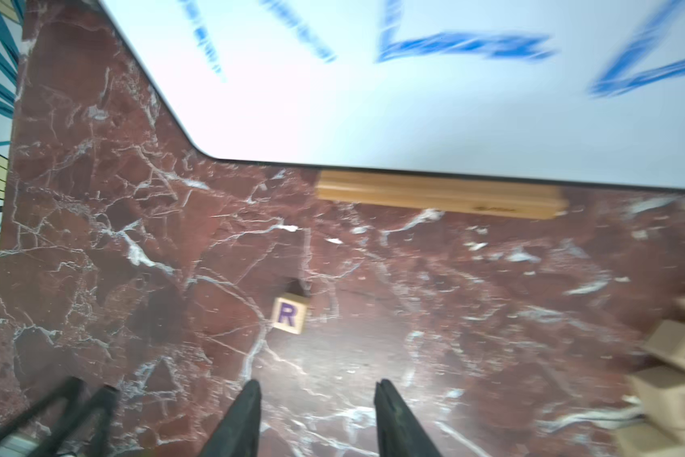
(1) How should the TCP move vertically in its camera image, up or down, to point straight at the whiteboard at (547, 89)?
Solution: Up, in the image.
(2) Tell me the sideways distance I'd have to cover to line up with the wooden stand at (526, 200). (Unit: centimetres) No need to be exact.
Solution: 16 centimetres right, roughly.
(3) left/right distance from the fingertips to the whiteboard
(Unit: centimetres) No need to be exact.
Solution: My estimate is 13 centimetres right.
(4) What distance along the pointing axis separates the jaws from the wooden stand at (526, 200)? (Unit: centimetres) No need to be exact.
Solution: Around 14 centimetres to go.
